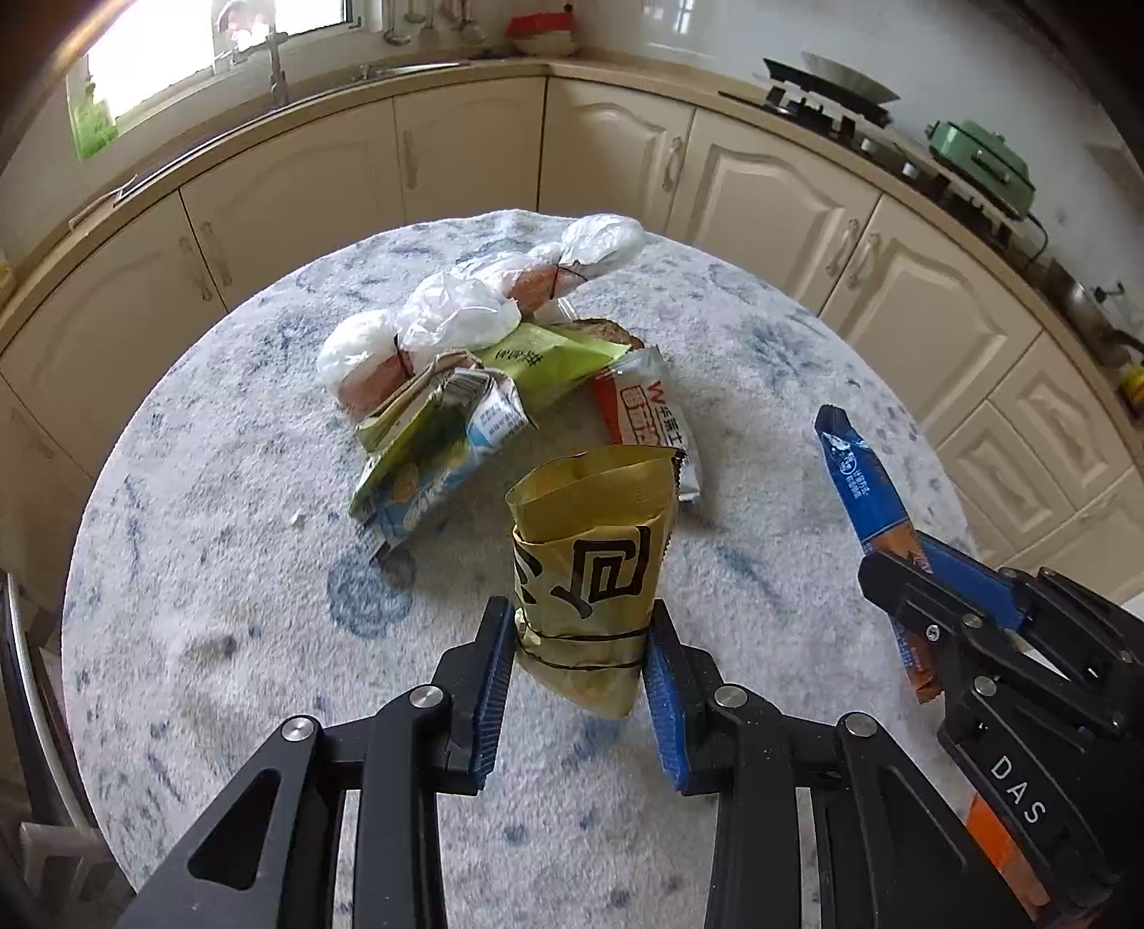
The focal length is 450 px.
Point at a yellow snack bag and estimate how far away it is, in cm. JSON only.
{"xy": [590, 551], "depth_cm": 9.6}
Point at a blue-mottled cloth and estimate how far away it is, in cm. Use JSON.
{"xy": [214, 572], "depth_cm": 15.0}
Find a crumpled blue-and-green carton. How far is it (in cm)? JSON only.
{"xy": [435, 444], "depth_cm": 15.3}
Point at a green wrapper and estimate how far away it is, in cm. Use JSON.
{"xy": [550, 361], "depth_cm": 17.7}
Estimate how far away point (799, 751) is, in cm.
6.5
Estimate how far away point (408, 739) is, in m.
0.065
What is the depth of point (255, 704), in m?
0.127
